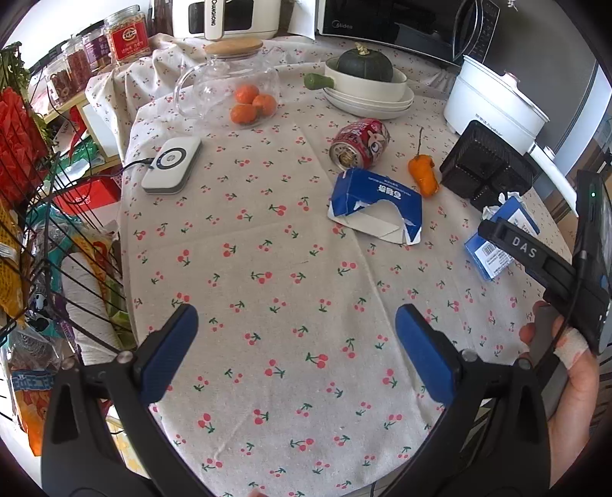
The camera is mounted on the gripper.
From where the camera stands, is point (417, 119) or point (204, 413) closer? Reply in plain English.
Measured from the camera, the closer of point (417, 119) and point (204, 413) is point (204, 413).
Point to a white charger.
(172, 164)
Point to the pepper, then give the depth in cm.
(423, 174), 26.3cm
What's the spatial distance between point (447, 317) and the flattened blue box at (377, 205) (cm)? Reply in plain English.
The direct distance between point (447, 317) and the flattened blue box at (377, 205) works out to 14.0cm.
